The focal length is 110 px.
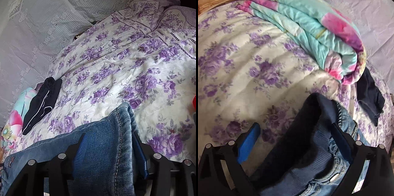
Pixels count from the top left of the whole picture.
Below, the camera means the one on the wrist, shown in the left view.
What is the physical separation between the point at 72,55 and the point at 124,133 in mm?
430

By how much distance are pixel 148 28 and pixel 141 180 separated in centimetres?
40.0

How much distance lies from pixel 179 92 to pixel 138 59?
0.15 metres

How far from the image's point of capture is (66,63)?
455 mm

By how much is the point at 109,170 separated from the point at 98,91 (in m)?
0.16

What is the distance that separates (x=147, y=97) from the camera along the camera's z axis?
13.2cm

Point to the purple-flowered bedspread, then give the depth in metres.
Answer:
(126,72), 0.211 metres

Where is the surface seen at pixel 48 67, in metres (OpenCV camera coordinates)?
(-0.298, -0.191, 0.588)

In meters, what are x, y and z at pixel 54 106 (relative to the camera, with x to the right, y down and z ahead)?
(-0.149, 0.028, 0.352)

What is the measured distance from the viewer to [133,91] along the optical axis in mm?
159

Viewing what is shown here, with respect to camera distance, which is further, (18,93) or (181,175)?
(18,93)

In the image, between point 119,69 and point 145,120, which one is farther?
point 119,69

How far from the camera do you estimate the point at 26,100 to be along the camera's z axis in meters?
0.61

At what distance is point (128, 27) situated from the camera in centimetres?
33.6

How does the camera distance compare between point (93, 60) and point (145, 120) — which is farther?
point (93, 60)

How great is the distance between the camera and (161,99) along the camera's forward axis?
0.374 ft

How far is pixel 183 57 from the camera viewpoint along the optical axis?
13.1 cm

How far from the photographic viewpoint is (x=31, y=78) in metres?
0.66
